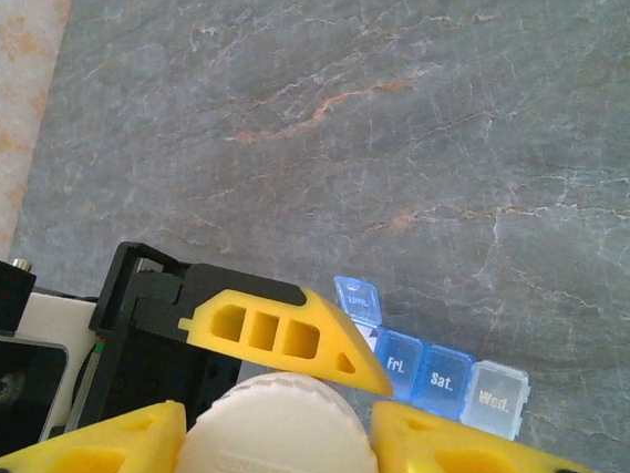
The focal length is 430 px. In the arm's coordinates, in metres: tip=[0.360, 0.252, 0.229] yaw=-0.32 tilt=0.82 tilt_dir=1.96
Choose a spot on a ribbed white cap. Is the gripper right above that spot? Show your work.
Ribbed white cap: pixel (276, 471)
Where the gripper would land: (281, 422)
Gap right in the image: about 0.007 m
Gap up in the image: about -0.006 m
Image right, in the arm's axes = (cos(yaw), sin(yaw)) = (cos(-0.32), sin(-0.32)) = (0.949, -0.315)
Image up, in the arm's axes = (-sin(yaw), cos(yaw)) = (0.315, 0.949)
Move = gap right * image right + gap up * image up = 0.007 * (0.949, -0.315) + (-0.006) * (0.315, 0.949) = (0.005, -0.008) m
Target = tip + move = (0.360, 0.252) + (0.005, -0.008) = (0.365, 0.244) m
Distance to move = sqrt(0.005^2 + (-0.008)^2) = 0.009 m
Lined up (within 0.02 m)? 0.009 < 0.02, so yes
